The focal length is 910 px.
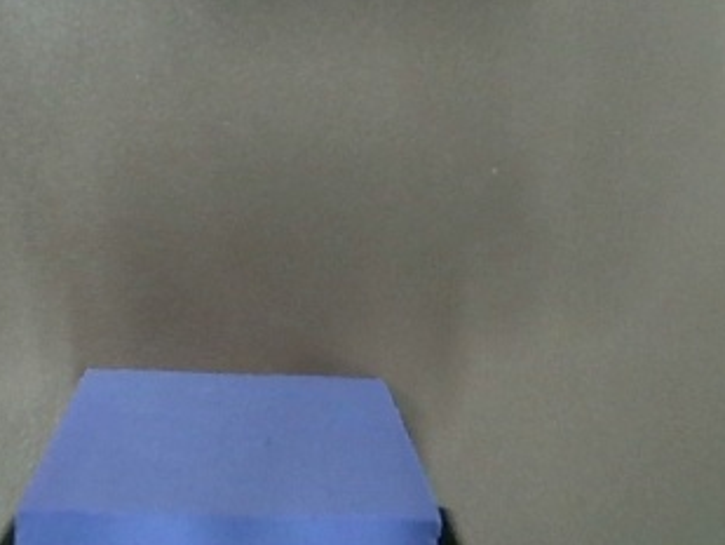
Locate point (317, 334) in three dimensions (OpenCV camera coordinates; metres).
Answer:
(-0.009, 0.012, 0.183)

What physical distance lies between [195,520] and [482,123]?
9.4 centimetres

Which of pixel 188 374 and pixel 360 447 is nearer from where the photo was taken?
pixel 360 447

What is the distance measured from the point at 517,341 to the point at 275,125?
66 millimetres

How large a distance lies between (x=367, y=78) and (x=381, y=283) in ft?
0.132

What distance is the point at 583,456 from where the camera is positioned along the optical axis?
19.7 centimetres

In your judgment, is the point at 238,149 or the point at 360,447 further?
the point at 238,149

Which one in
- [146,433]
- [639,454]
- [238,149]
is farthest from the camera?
[639,454]

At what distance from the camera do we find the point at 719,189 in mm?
187

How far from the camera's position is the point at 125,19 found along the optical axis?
16.4 centimetres

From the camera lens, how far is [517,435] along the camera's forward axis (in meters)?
0.194

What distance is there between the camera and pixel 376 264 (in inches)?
7.13

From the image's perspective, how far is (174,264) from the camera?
6.91 inches

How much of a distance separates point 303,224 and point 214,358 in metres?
0.032

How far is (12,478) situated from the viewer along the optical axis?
18.0 cm

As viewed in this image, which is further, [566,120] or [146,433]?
[566,120]

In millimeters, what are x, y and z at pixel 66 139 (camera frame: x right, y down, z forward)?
(-56, -25, 167)

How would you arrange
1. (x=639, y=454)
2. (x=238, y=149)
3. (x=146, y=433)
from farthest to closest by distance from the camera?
(x=639, y=454) > (x=238, y=149) > (x=146, y=433)

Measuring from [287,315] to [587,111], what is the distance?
0.234 ft

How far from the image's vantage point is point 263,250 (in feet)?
0.582

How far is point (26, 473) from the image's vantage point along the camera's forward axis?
0.592ft

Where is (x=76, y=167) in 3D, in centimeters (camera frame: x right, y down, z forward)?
(-5.5, -2.0, 16.9)
